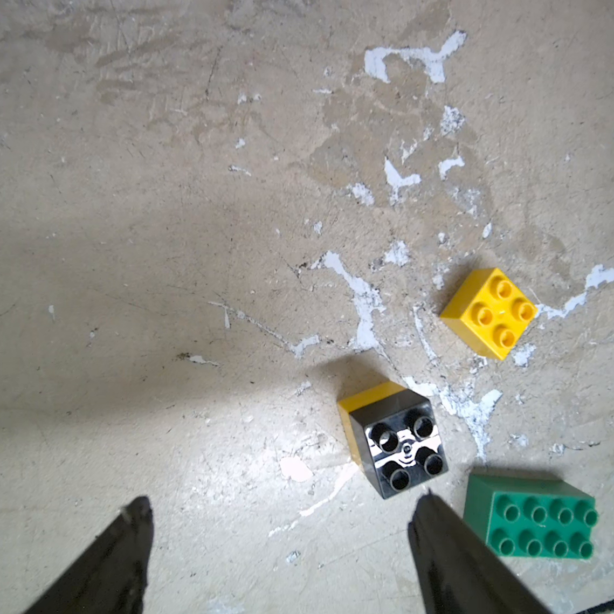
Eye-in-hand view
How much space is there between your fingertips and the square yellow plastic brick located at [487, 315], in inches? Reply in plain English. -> Measured at the fingertips, my distance to the square yellow plastic brick located at [487, 315] is 5.4in.
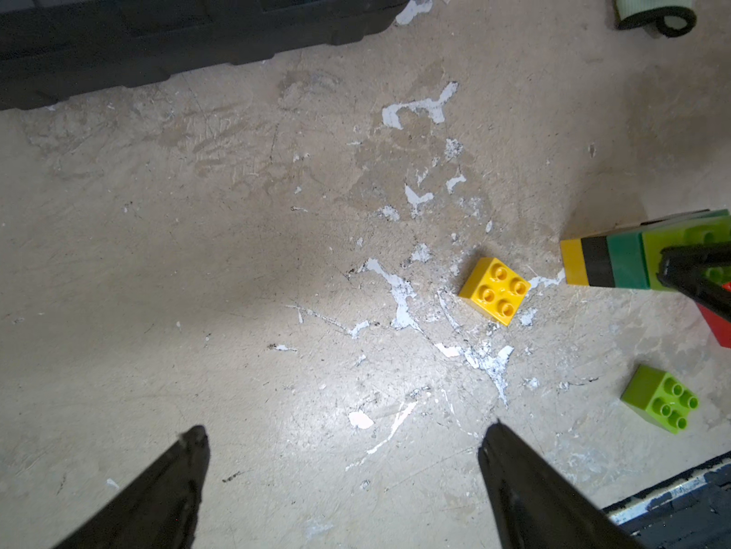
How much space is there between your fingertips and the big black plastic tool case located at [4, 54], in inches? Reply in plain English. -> Measured at the fingertips, my distance to the big black plastic tool case located at [4, 54] is 8.6in.
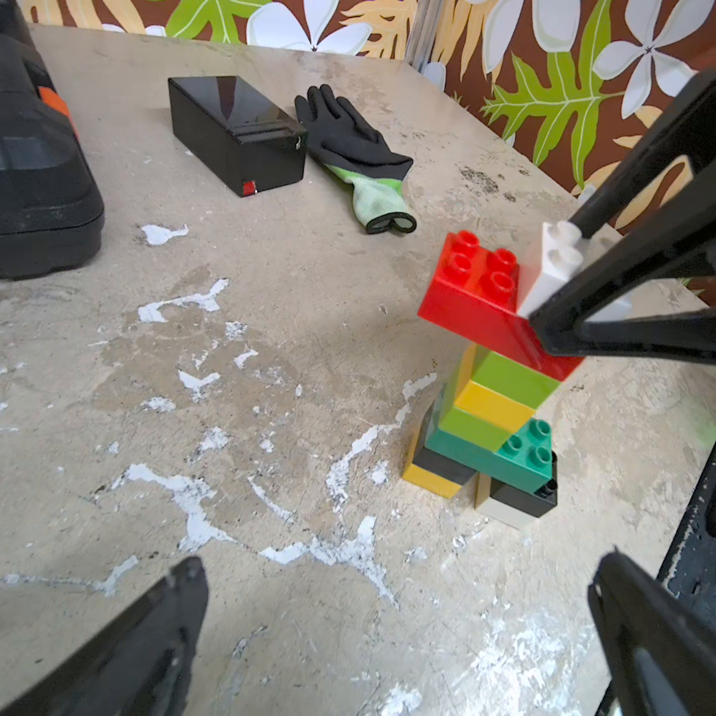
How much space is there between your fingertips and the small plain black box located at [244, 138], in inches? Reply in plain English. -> Measured at the fingertips, my distance to the small plain black box located at [244, 138] is 13.0in.
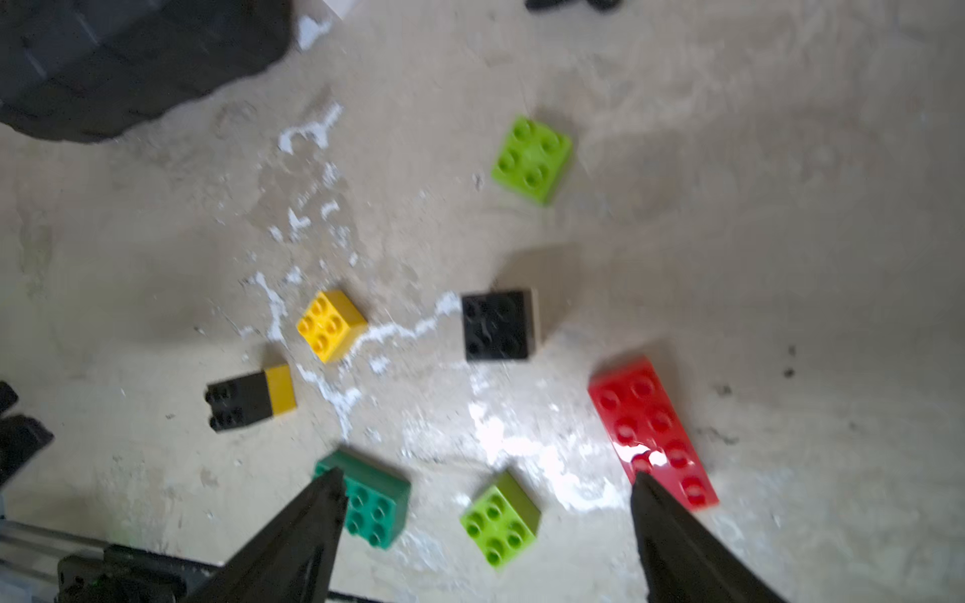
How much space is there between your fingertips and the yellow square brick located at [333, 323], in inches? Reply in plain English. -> Measured at the fingertips, my distance to the yellow square brick located at [333, 323] is 6.1in.
